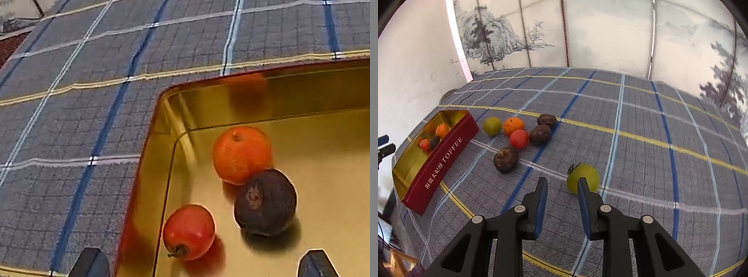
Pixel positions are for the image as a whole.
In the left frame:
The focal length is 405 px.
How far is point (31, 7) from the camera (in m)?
1.341
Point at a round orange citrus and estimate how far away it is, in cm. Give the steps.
Pixel: (241, 156)
Opposite edges: (214, 169), (267, 137)
Span in the image = √((267 − 214)² + (169 − 137)²) = 62 px
Physical span ≈ 4.0 cm
Depth = focal length × physical span ÷ span in the image = 405 × 4.0 ÷ 62 = 26.1 cm
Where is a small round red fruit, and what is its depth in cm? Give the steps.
Pixel: (190, 230)
Opposite edges: (164, 246), (214, 221)
Span in the image = √((214 − 164)² + (246 − 221)²) = 56 px
Physical span ≈ 3.3 cm
Depth = focal length × physical span ÷ span in the image = 405 × 3.3 ÷ 56 = 23.9 cm
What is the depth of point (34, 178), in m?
0.338
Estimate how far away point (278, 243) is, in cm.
23.7
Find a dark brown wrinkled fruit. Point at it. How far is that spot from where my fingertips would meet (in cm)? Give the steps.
Where the fingertips would meet: at (200, 256), depth ≈ 13.1 cm
Dark brown wrinkled fruit: at (265, 202), depth ≈ 22.9 cm
Forward = object depth − fingertip depth = 22.9 − 13.1 = 9.8 cm
Right of the fingertips ≈ 3.7 cm
Down from the fingertips ≈ -0.5 cm
Straight-line distance = √(forward² + right² + down²) = √(9.8² + 3.7² + (-0.5)²) = 10.5 cm
